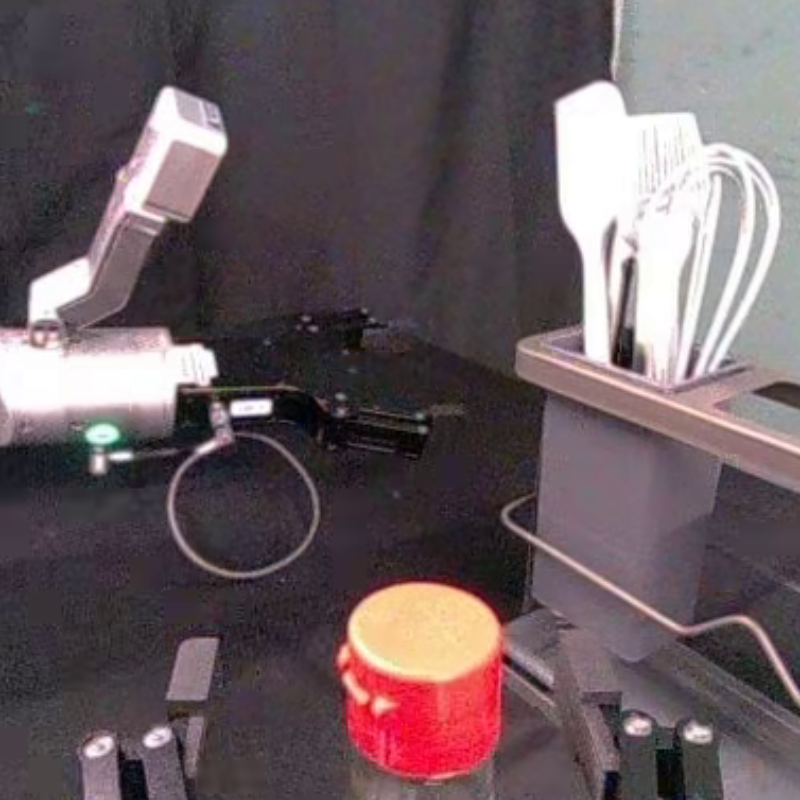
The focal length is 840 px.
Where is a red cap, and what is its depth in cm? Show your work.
Pixel: (421, 658)
Opposite edges: (420, 584), (420, 777)
Size in pixels = 777 - 584 = 193 px
Real size ≈ 3.5 cm
Depth = focal length · real size / size in pixels = 840 · 3.5 / 193 = 15.2 cm
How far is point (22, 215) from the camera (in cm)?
76.5
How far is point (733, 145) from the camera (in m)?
0.842
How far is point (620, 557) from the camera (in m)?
0.327
